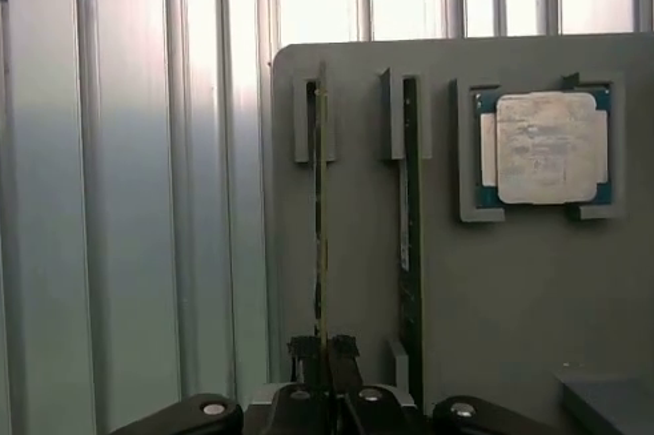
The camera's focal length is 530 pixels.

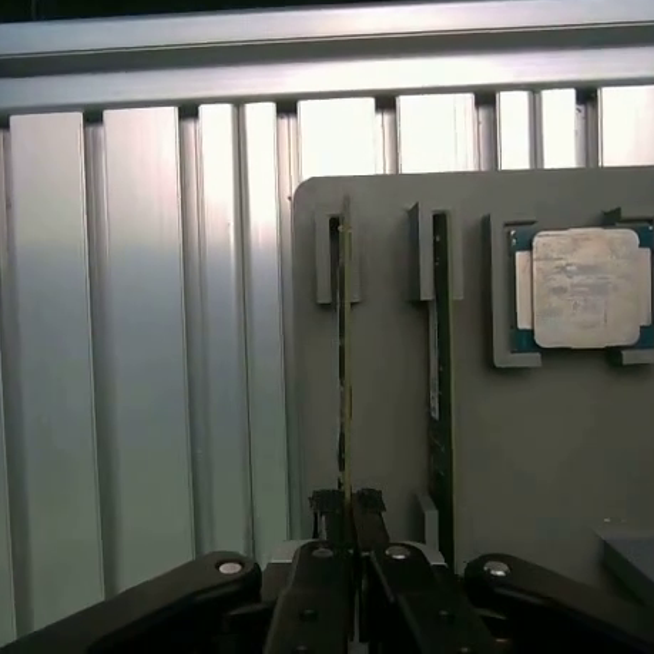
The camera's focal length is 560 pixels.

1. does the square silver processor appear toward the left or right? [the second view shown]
right
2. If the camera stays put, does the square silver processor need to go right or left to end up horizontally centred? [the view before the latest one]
left
